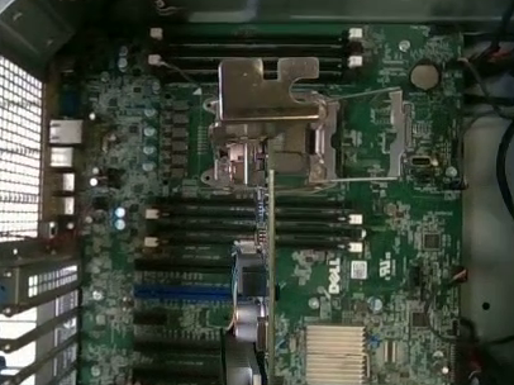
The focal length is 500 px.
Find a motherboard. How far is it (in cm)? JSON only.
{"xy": [347, 327], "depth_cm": 36.0}
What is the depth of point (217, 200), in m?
0.377
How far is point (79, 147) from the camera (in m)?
0.368
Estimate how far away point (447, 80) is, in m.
0.366
